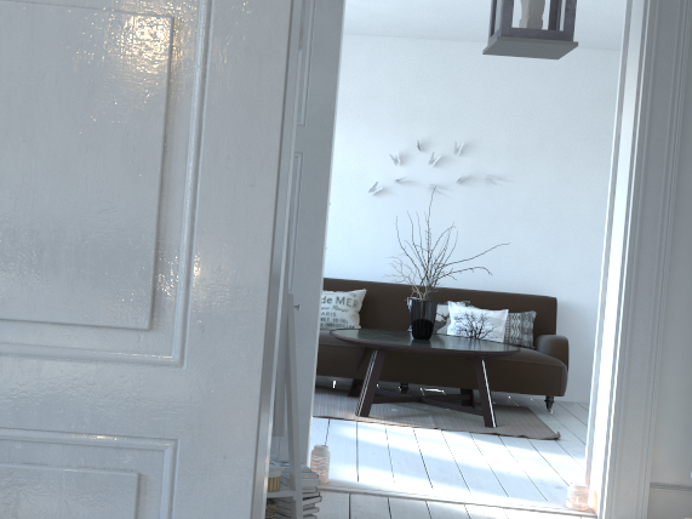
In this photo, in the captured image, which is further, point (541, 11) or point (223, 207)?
point (541, 11)

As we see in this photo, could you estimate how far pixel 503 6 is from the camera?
3101 mm

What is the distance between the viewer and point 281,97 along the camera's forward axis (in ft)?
5.53

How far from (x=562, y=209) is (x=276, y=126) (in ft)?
24.0

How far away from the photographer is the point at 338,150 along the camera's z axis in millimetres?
8768

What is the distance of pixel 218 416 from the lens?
168cm

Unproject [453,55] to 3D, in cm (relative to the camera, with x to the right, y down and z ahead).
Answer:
(86, -164, 875)

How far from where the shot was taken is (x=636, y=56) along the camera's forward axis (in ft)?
15.8

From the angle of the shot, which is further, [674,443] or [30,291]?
[674,443]

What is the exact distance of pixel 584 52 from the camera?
8.75 m

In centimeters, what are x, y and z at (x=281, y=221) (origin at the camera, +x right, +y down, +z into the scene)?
(-11, -7, 190)

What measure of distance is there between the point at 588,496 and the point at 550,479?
2.21 ft

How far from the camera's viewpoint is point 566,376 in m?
7.89

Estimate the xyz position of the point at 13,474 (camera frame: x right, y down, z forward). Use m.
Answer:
(-0.52, 0.34, 1.64)

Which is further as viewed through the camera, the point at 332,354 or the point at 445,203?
the point at 445,203

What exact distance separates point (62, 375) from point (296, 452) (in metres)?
2.44

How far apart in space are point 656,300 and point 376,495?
1.48 metres

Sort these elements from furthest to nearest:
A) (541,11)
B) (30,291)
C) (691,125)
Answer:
(691,125) > (541,11) > (30,291)

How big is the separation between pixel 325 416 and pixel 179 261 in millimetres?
5253

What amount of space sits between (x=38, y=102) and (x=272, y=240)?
0.42 metres

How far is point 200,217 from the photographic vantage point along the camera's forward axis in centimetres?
167

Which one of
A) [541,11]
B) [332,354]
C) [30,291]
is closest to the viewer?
[30,291]

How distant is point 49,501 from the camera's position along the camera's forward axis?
1.65 meters
